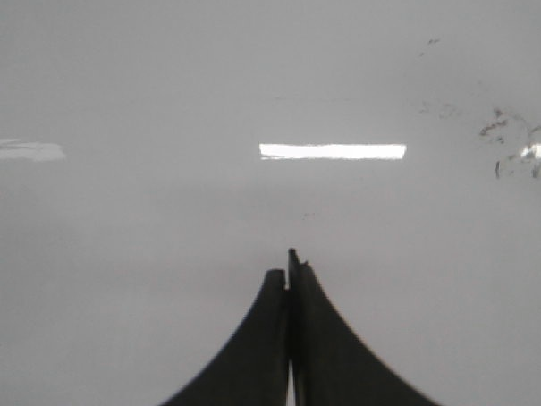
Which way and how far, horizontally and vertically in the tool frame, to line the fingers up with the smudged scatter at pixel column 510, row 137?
Shift 7.1 in right and 0.9 in down.
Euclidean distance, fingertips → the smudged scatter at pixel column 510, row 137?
It measures 12.3 in.
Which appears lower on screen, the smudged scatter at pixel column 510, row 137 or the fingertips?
In the image, the fingertips appear lower than the smudged scatter at pixel column 510, row 137.
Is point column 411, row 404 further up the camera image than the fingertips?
No.
